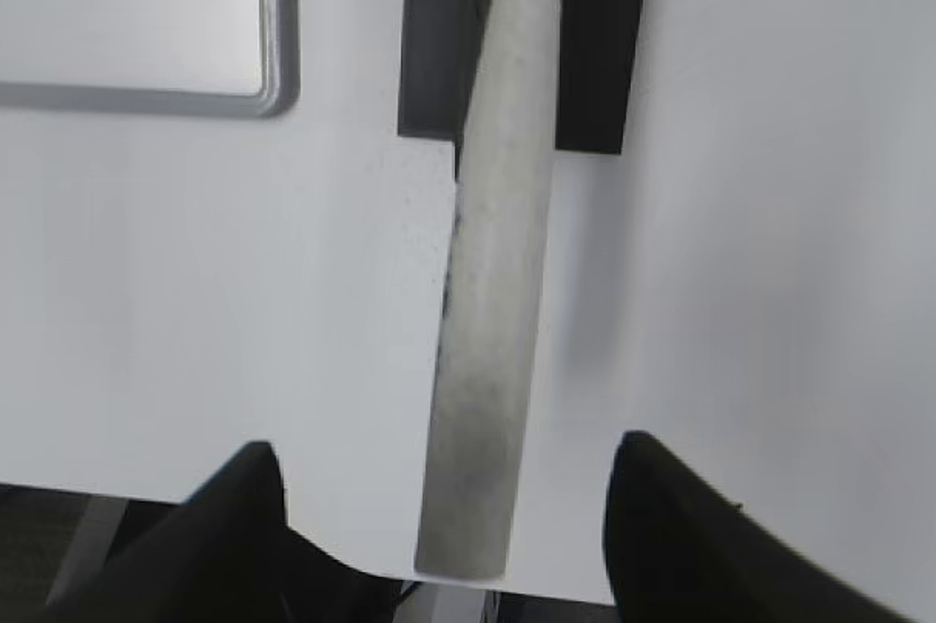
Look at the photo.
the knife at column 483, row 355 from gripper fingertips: 1.2 inches
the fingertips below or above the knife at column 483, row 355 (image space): below
